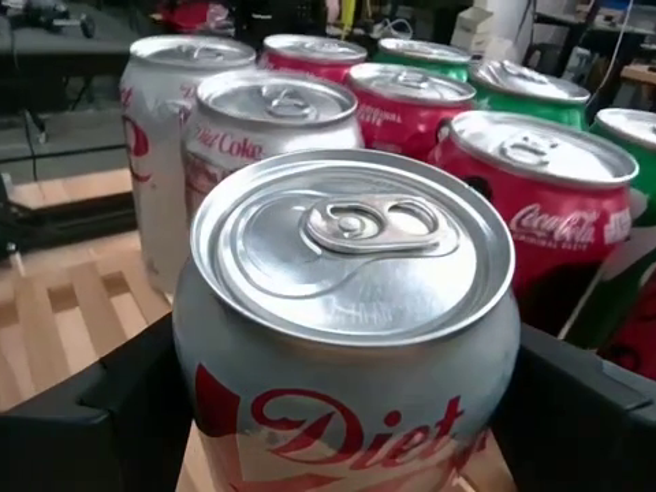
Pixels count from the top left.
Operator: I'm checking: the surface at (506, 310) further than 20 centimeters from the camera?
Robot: No.
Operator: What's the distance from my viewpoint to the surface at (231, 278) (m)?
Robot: 0.07 meters.
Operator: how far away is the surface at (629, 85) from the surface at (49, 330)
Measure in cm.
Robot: 324 centimeters.
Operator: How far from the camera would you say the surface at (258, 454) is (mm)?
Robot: 75 millimeters.
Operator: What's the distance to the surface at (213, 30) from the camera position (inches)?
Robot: 88 inches.
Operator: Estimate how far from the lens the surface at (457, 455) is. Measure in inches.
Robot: 3 inches.
